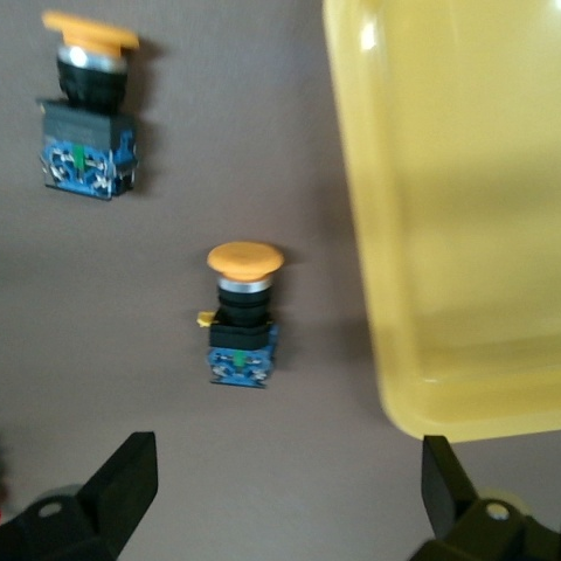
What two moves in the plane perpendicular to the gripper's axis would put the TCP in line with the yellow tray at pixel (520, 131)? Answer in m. right: 0.112 / up: 0.129
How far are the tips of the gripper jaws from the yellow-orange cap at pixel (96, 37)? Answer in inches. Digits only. 7.5
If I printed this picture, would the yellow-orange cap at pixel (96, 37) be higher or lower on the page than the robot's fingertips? Higher
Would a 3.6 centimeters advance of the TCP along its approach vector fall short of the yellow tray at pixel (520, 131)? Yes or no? Yes
